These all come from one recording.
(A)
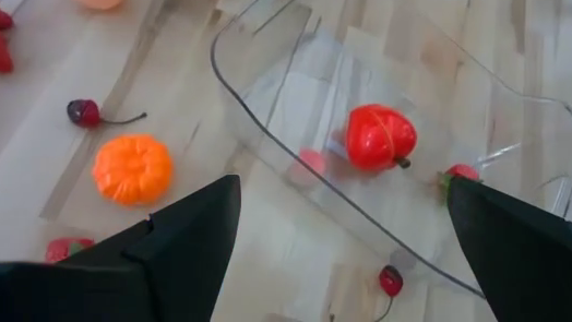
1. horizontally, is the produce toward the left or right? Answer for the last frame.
right
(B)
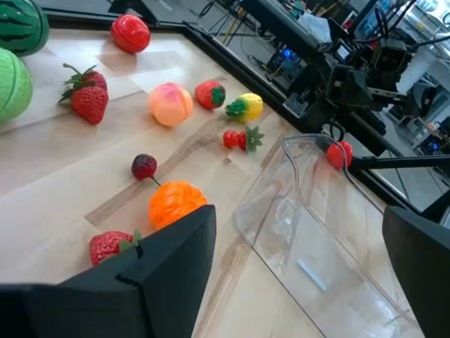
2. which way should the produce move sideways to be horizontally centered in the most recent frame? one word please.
right
